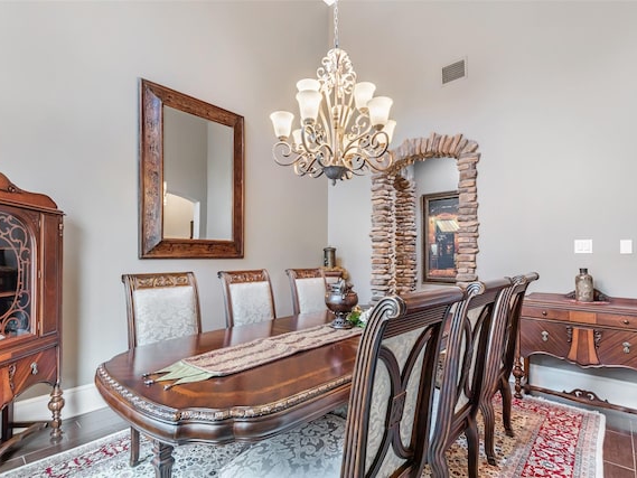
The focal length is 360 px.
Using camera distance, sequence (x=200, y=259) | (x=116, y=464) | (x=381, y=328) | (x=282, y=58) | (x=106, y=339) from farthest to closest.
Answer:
(x=282, y=58) → (x=200, y=259) → (x=106, y=339) → (x=116, y=464) → (x=381, y=328)

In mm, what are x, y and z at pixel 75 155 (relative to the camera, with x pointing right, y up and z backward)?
(-1746, 602, -2498)

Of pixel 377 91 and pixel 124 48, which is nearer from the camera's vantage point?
pixel 124 48

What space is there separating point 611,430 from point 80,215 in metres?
3.91

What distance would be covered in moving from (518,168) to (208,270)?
3009 mm

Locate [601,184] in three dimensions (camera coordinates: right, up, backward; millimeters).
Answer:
(2252, 437, -2919)

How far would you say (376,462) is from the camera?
3.36 ft

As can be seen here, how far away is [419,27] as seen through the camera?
13.0ft

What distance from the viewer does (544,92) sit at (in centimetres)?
319

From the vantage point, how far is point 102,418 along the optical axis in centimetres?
244

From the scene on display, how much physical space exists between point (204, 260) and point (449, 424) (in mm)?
2541

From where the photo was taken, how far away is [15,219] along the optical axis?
1.88 meters

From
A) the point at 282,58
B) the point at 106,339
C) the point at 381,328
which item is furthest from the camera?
the point at 282,58

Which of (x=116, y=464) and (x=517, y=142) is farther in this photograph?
(x=517, y=142)

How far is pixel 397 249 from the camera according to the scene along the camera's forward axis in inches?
193

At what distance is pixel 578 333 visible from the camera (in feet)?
8.60

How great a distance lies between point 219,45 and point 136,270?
7.54 ft

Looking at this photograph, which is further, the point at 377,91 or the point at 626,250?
the point at 377,91

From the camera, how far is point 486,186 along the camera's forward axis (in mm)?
3477

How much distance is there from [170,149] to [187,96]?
1.72ft

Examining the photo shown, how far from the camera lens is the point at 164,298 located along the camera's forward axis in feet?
6.91

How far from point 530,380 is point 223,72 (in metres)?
4.04

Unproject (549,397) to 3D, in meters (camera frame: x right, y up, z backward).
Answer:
(1.86, -1.29, -2.95)
